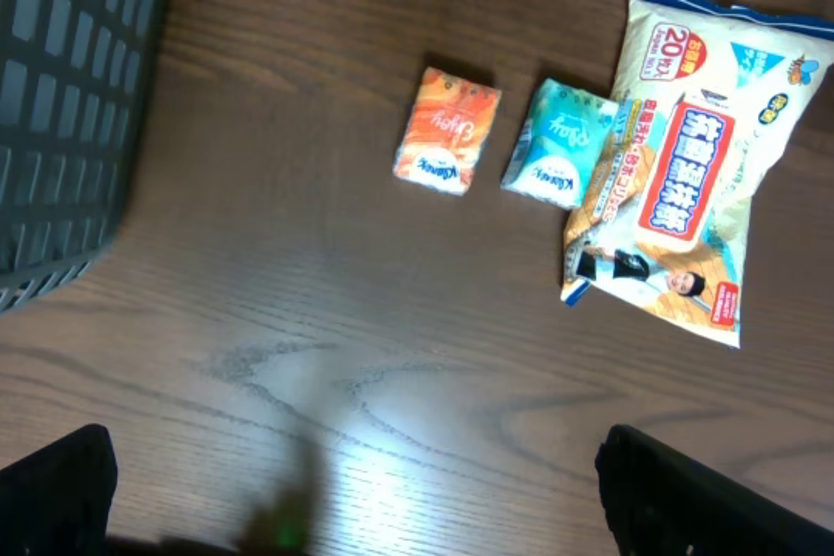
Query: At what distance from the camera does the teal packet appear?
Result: 33 cm
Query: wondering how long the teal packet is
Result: 7 cm
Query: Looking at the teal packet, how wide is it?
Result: 5 cm
